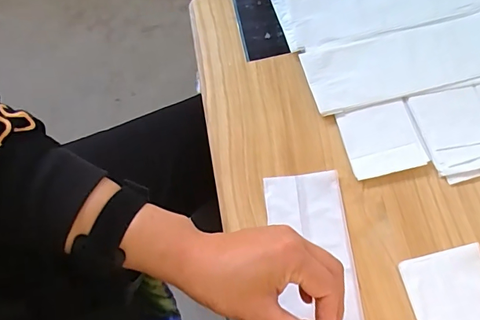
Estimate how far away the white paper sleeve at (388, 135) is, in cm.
44.8
